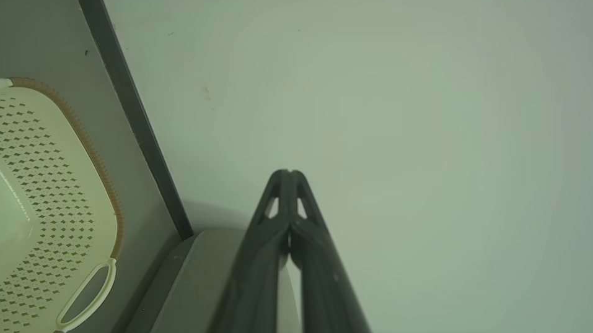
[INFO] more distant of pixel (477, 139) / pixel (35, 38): pixel (477, 139)
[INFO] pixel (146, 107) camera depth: 65.0 cm
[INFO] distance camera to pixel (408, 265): 82.7 cm
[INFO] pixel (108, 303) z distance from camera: 60.6 cm
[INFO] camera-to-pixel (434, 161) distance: 67.1 cm
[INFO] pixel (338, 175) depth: 70.7 cm
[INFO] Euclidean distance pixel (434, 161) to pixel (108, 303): 76.5 cm
